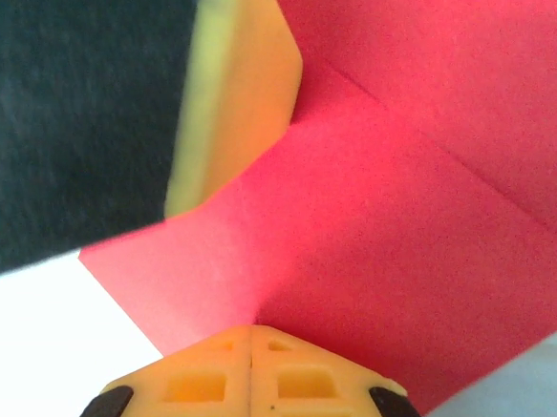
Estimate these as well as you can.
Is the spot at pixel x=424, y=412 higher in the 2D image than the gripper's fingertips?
No.
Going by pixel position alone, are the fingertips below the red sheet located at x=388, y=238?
Yes.
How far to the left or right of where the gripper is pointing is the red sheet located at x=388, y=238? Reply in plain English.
The horizontal offset in the image from the tool tip to the red sheet located at x=388, y=238 is 2.6 cm right.
